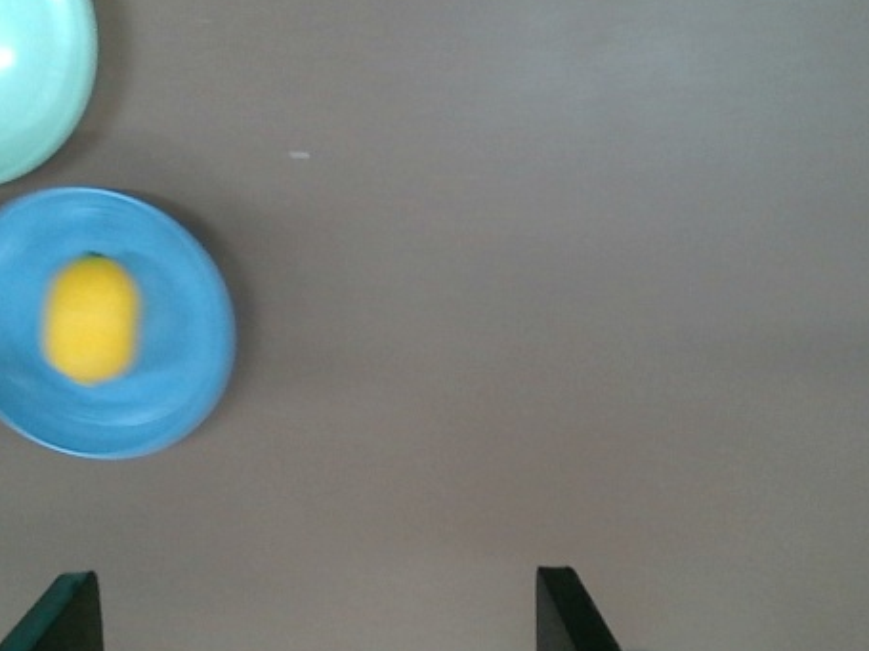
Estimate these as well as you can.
> Report the horizontal and vertical correction that brings the gripper in line with the lemon.
[A] 7 inches to the left, 1 inch up
[B] 7 inches to the left, 1 inch down
[C] 7 inches to the right, 1 inch down
[D] 7 inches to the right, 1 inch up
[A] 7 inches to the left, 1 inch up
